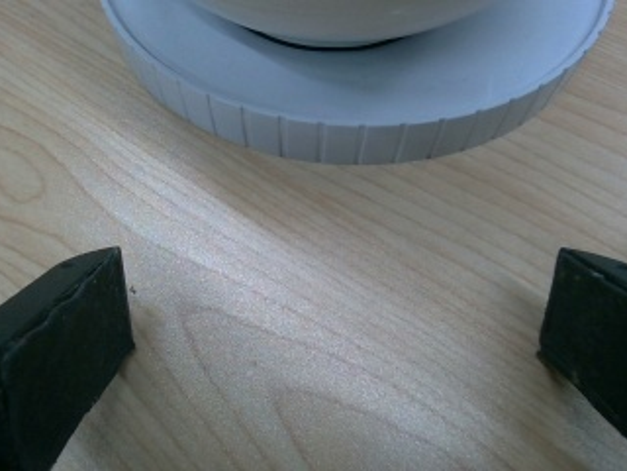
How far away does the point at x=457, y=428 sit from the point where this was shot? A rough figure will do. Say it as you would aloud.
Nine centimetres.
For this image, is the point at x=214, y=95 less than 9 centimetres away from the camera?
Nope.
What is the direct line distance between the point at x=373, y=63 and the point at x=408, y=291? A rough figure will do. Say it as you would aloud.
Six centimetres.
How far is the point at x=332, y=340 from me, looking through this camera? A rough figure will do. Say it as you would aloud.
Ten centimetres.
